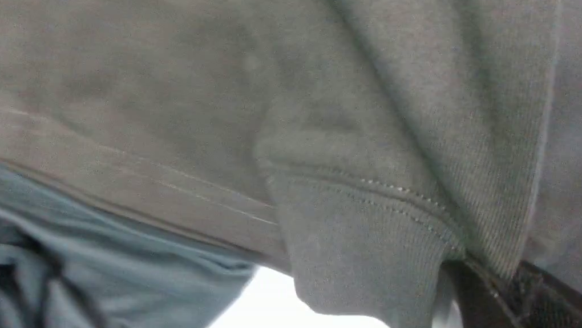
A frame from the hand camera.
Which is nearest the camera out of the point at (429, 216) and the point at (238, 4)?
the point at (429, 216)
Is the point at (32, 176) in front of the point at (469, 122), as seen from the camera?
no
How far into the scene is the point at (138, 216), counting from the camera?
21.1 cm
Not the pixel distance, the real one: how far is the point at (238, 4) from the point at (250, 170)?
6.2 cm
Could you tell me how far apart the point at (138, 216) and the point at (429, 216) really are?
12.5 cm
Estimate the distance between the camera and the point at (197, 227).
21.1 cm
What's the camera depth reading for the point at (250, 170)?
20.4 cm
